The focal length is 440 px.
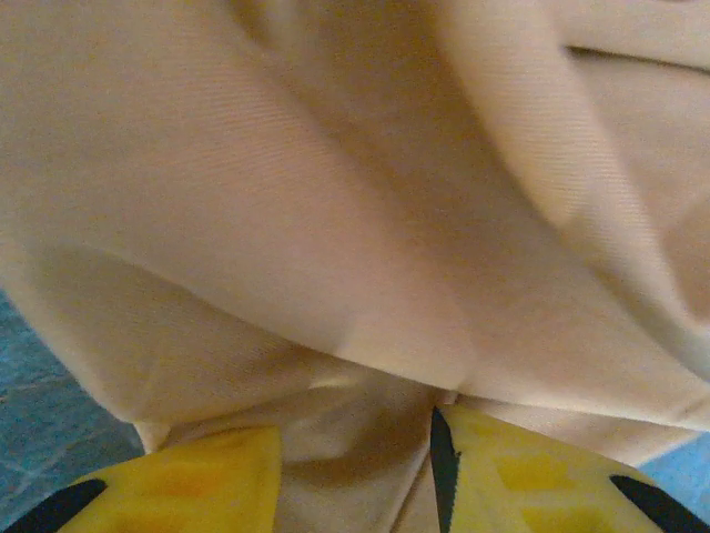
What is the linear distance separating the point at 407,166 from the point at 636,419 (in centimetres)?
8.9

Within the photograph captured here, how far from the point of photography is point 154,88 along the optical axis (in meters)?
0.065

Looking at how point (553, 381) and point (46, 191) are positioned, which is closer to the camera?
point (46, 191)

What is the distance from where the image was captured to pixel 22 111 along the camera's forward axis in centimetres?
6.2

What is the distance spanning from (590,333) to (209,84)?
0.094 metres

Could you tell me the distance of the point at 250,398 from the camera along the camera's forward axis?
0.283 feet

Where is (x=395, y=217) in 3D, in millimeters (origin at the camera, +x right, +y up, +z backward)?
(9, 9, -82)

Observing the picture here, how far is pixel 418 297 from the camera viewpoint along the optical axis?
0.086 meters

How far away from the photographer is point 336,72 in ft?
0.238

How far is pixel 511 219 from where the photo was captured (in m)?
0.088

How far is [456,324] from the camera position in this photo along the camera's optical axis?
0.298 ft

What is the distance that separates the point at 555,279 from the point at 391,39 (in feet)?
0.195

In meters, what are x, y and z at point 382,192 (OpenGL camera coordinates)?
(0.006, 0.014, -0.080)

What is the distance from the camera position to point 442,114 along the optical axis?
0.078m

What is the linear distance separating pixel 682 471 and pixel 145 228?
28.0 centimetres

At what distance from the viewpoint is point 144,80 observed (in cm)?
6.5

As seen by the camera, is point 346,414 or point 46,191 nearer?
point 46,191

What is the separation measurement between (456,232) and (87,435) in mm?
80

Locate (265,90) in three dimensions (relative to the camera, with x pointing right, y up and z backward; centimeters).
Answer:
(-1.3, 2.8, -7.0)

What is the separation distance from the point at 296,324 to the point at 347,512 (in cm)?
5.2
